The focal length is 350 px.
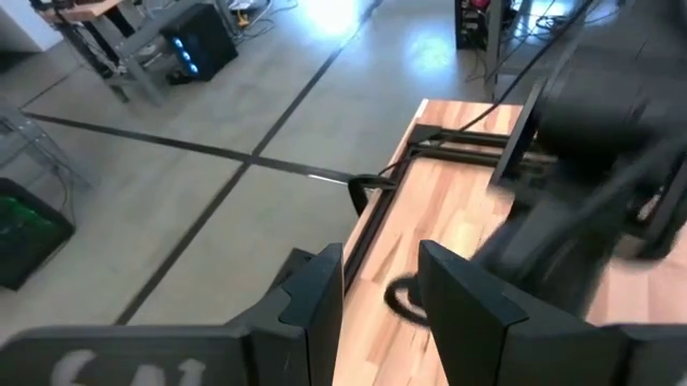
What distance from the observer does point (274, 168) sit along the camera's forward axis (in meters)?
2.169

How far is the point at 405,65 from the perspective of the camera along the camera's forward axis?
8.303ft

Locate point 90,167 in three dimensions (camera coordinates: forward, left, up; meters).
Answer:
(2.748, 2.047, 0.232)

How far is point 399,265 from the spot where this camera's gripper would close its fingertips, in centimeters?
49.7

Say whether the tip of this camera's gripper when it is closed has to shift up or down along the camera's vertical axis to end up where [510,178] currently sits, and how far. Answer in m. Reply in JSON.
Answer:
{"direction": "up", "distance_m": 0.029}

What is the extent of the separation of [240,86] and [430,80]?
5.381 ft

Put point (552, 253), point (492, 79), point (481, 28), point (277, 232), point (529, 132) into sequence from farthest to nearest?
point (481, 28)
point (492, 79)
point (277, 232)
point (529, 132)
point (552, 253)

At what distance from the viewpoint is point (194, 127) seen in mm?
2767

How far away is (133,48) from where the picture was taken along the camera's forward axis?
2945 millimetres

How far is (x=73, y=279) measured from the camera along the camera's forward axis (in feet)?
6.511

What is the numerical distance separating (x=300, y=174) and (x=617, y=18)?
1945mm

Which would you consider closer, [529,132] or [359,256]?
[529,132]

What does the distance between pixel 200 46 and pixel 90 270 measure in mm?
2104

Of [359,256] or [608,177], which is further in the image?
[359,256]

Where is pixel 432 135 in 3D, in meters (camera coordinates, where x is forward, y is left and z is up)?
(0.741, -0.181, 0.130)

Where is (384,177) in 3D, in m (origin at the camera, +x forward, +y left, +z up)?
(0.676, -0.073, 0.038)

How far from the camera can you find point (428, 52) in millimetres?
2556

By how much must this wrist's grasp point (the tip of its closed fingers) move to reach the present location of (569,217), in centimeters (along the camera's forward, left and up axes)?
(4.5, -8.9, 1.0)

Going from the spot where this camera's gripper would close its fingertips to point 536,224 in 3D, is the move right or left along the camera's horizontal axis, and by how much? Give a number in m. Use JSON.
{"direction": "right", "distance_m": 0.074}

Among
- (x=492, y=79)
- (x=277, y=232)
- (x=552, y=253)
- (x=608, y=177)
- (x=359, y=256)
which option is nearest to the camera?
(x=552, y=253)

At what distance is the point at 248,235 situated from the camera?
73.40 inches

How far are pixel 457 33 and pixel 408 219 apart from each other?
217.9cm

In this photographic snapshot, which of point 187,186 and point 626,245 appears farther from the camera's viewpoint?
point 187,186

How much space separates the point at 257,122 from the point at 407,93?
1.108 meters

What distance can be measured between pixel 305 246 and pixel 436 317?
1.657 meters

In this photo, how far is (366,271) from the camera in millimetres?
597

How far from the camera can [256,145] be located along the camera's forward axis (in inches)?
94.17
